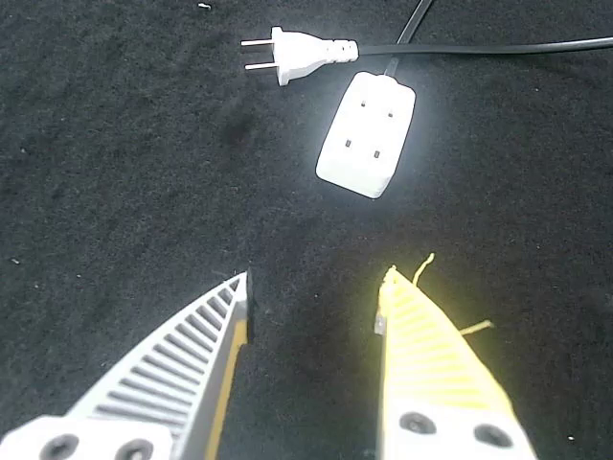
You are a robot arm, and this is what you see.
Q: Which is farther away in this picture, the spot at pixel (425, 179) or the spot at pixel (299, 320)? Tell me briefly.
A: It would be the spot at pixel (425, 179).
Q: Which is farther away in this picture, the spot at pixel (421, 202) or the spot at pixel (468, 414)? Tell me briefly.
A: It would be the spot at pixel (421, 202).
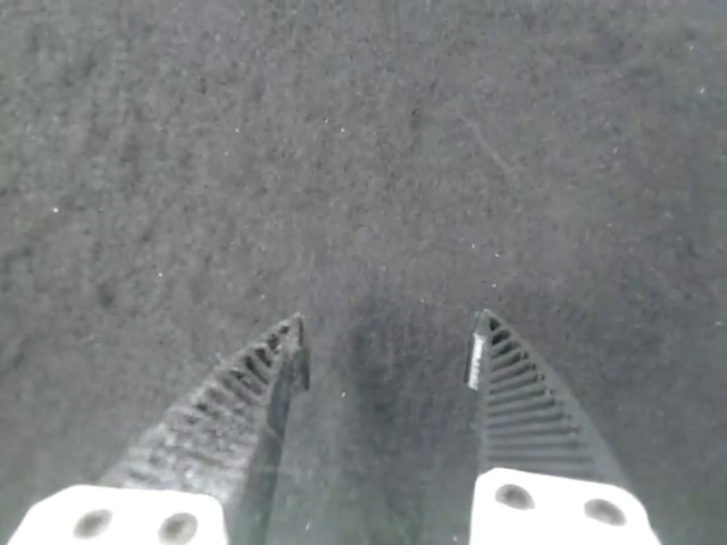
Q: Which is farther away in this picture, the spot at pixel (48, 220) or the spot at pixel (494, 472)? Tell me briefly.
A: It would be the spot at pixel (48, 220).
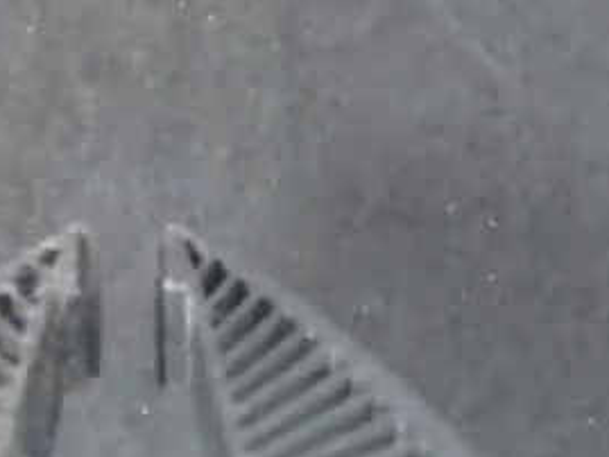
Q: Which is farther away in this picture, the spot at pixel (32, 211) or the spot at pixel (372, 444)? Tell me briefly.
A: It would be the spot at pixel (32, 211).
